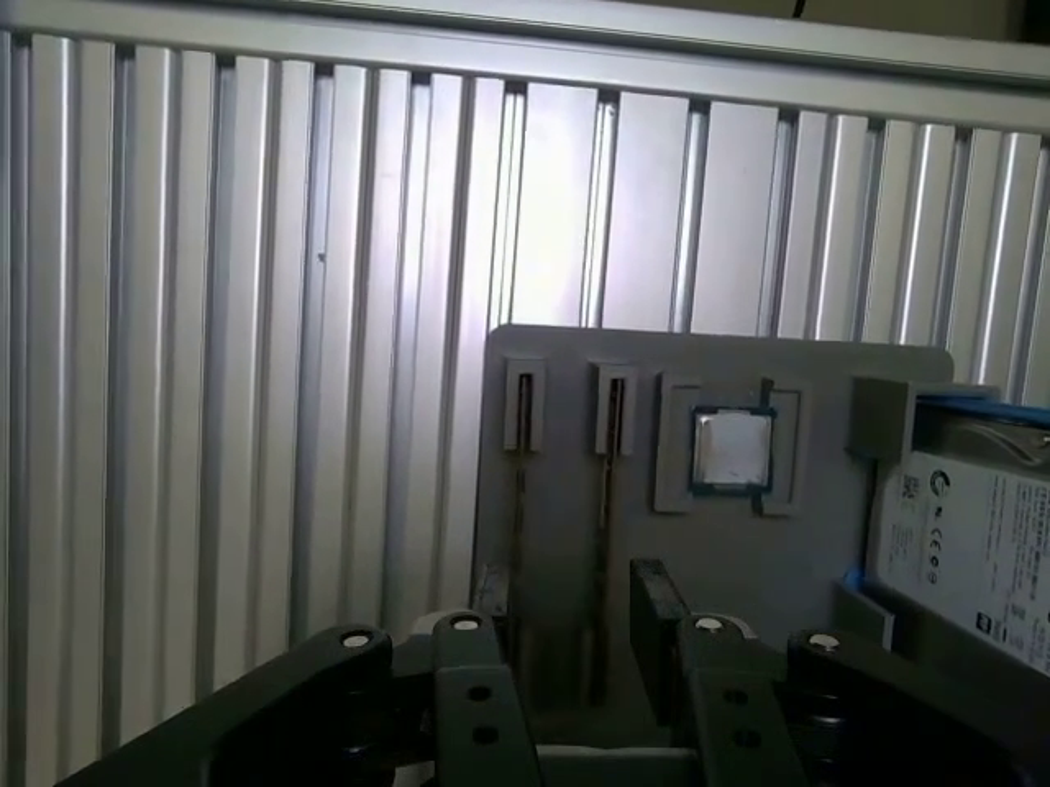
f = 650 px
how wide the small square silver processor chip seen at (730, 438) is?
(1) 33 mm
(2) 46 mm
(1)
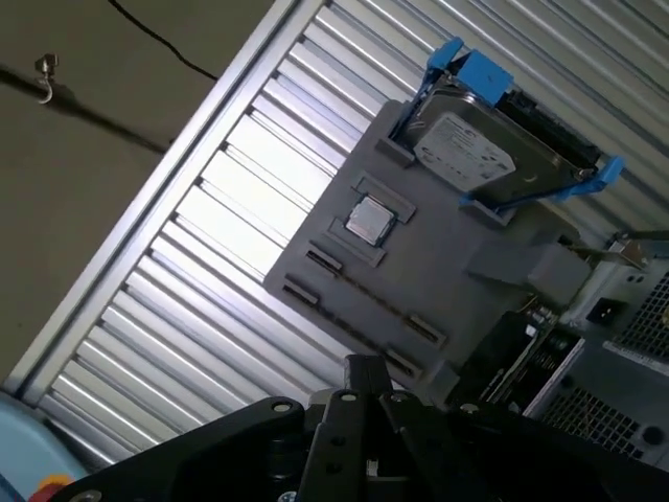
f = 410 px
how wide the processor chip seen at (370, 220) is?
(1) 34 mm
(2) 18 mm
(1)
